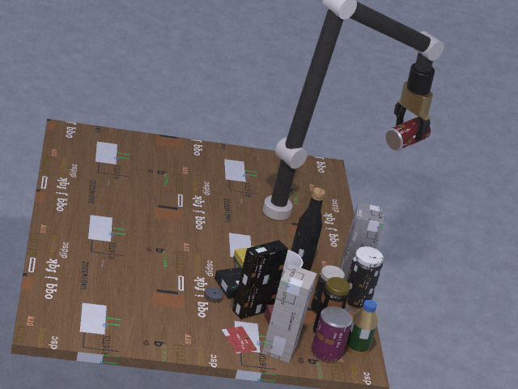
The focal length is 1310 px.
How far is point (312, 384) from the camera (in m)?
2.965
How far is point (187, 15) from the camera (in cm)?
639.8
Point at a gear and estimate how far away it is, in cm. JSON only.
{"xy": [214, 295], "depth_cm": 311.3}
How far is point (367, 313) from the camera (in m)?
2.997
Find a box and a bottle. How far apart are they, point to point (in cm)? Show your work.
Box: pixel (228, 280), depth ≈ 315.0 cm
Bottle: pixel (309, 229), depth ≈ 320.1 cm
Difference in the image plane ≈ 23.1 cm
Depth difference = 320.1 - 315.0 = 5.1 cm
Total distance = √(difference in the image plane² + depth difference²) = √(23.1² + 5.1²) = 23.7 cm
